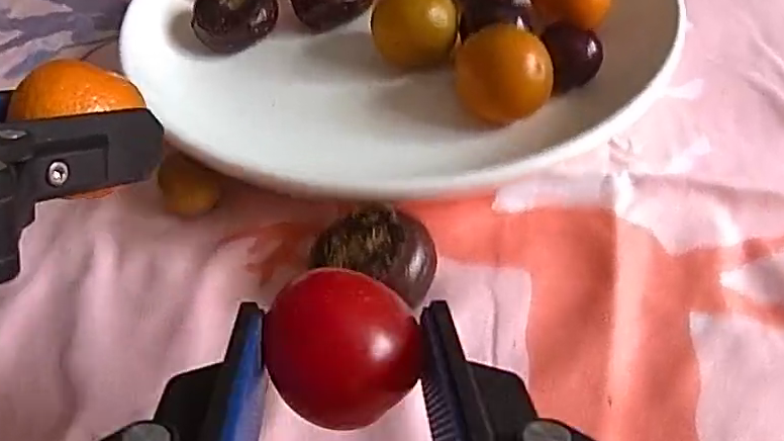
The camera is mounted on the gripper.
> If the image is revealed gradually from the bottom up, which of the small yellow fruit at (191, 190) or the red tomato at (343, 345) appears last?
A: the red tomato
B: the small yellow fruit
B
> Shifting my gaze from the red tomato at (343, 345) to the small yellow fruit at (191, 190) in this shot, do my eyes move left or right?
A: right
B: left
B
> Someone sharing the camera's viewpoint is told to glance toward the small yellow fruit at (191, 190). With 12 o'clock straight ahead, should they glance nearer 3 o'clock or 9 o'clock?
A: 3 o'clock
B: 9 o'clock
B
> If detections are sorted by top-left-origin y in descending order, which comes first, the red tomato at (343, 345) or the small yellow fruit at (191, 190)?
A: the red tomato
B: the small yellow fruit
A
